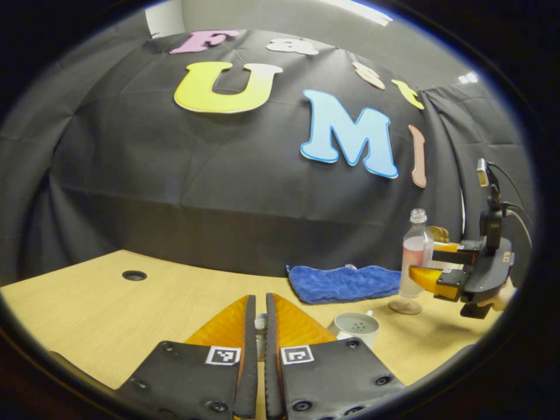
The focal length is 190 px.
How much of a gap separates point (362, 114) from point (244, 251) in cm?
66.9

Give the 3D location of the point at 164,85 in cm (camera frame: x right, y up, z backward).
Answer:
(-36.7, 48.7, -39.9)

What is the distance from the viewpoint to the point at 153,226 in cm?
41.3

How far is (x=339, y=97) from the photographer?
547 millimetres

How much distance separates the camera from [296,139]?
50.0 centimetres

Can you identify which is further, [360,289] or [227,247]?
[227,247]

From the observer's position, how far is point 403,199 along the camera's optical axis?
23.19 inches

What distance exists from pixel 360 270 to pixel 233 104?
2.230 feet

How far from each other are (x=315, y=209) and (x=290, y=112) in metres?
0.339

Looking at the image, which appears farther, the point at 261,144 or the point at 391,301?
the point at 261,144

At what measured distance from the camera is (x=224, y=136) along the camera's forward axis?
454 mm

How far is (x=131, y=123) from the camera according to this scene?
0.377 meters

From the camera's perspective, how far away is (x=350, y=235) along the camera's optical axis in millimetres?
536

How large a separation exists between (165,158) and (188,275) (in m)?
0.350

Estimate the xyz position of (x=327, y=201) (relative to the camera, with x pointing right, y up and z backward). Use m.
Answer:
(0.135, 0.027, -0.516)

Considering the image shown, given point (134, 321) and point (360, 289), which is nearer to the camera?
point (134, 321)

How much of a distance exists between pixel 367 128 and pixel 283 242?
0.534 metres

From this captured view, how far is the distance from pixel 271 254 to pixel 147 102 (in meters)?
0.668

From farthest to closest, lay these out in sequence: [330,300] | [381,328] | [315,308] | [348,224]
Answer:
1. [348,224]
2. [330,300]
3. [315,308]
4. [381,328]

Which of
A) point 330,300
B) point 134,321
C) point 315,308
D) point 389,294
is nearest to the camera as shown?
point 134,321

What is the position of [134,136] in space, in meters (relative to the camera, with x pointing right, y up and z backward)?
(-0.417, 0.256, -0.383)

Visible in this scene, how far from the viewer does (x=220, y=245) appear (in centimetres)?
45.6

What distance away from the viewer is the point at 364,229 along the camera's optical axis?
1.795 ft
